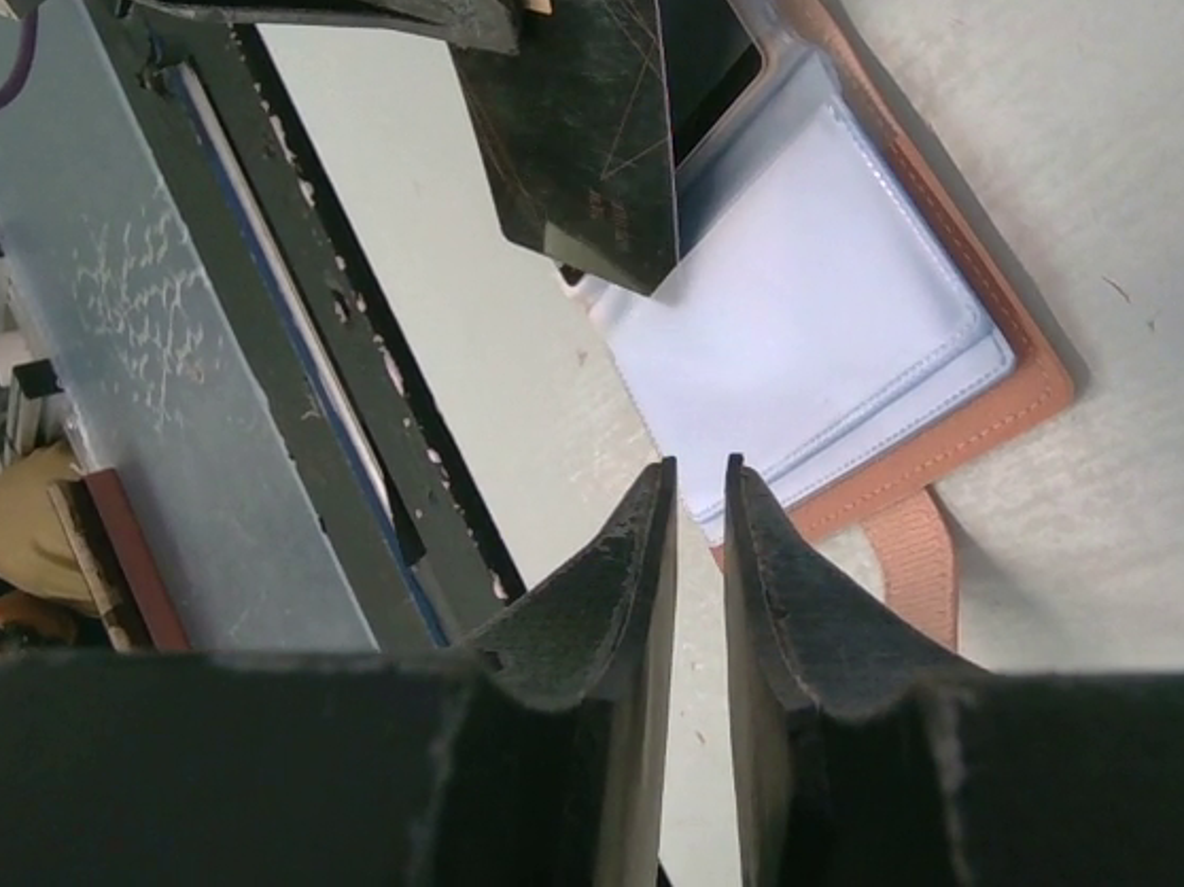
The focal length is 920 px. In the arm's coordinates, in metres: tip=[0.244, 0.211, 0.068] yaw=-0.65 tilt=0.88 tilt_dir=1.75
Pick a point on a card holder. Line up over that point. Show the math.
Card holder: at (934, 387)
Going straight down, the gripper lands at: (861, 401)
Error right in the image ≈ 0.015 m
Error up in the image ≈ 0.006 m
Image right, in the arm's axes = (cos(yaw), sin(yaw)) = (cos(-0.65), sin(-0.65)) = (0.796, -0.605)
Image up, in the arm's axes = (-sin(yaw), cos(yaw)) = (0.605, 0.796)
Move = error right × image right + error up × image up = 0.015 × (0.796, -0.605) + 0.006 × (0.605, 0.796) = (0.016, -0.004) m
New position = tip + move = (0.244, 0.211) + (0.016, -0.004) = (0.260, 0.207) m
Length of the move = √(0.016² + (-0.004)²) = 0.016 m
Already lined up (within 0.02 m)? 0.016 < 0.02, so yes
